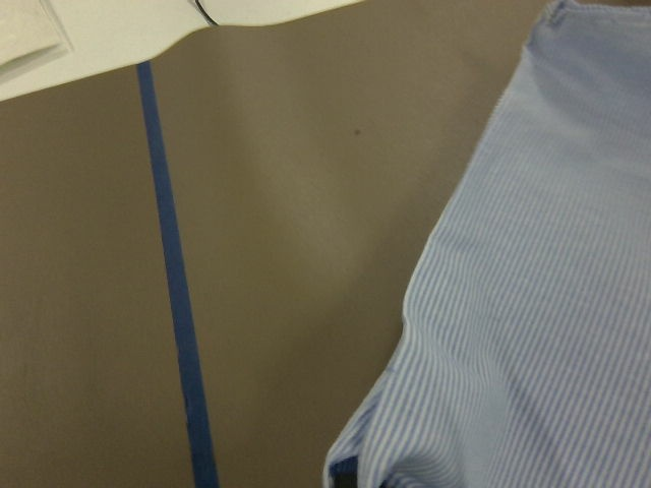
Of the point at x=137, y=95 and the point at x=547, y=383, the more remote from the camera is the point at x=137, y=95.
